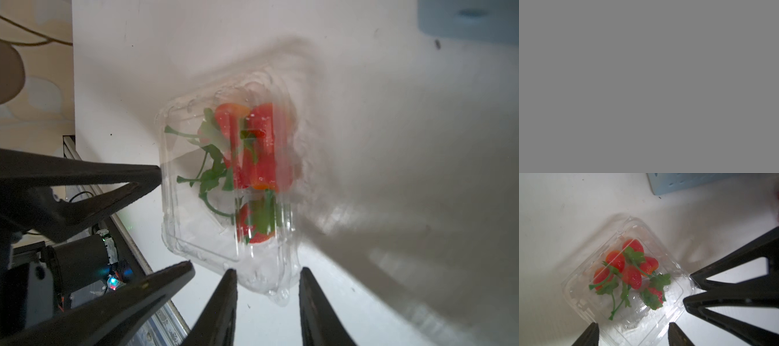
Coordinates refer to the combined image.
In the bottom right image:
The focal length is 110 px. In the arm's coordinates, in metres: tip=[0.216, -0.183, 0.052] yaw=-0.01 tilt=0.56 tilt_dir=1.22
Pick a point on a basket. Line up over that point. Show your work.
Basket: pixel (698, 178)
Where the gripper would land: (627, 313)
Offset right in the image ≈ 0.088 m
Offset up in the image ≈ 0.158 m
Image right, in the arm's axes = (cos(yaw), sin(yaw)) = (cos(-0.01), sin(-0.01)) = (1.000, -0.010)
Image up, in the arm's axes = (-sin(yaw), cos(yaw)) = (0.010, 1.000)
Move = offset right × image right + offset up × image up = 0.088 × (1.000, -0.010) + 0.158 × (0.010, 1.000) = (0.090, 0.157) m
New position = tip + move = (0.216, -0.183) + (0.090, 0.157) = (0.306, -0.026) m
Distance to move = √(0.090² + 0.157²) = 0.181 m
Already lined up (within 0.02 m)? 0.181 ≥ 0.02, so no
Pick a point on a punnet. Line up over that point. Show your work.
Punnet: pixel (672, 290)
Where the gripper would land: (627, 313)
Offset right in the image ≈ 0.058 m
Offset up in the image ≈ 0.024 m
Image right, in the arm's axes = (cos(yaw), sin(yaw)) = (cos(-0.01), sin(-0.01)) = (1.000, -0.010)
Image up, in the arm's axes = (-sin(yaw), cos(yaw)) = (0.010, 1.000)
Move = offset right × image right + offset up × image up = 0.058 × (1.000, -0.010) + 0.024 × (0.010, 1.000) = (0.058, 0.023) m
New position = tip + move = (0.216, -0.183) + (0.058, 0.023) = (0.274, -0.160) m
Distance to move = √(0.058² + 0.023²) = 0.062 m
Already lined up (within 0.02 m)? 0.062 ≥ 0.02, so no
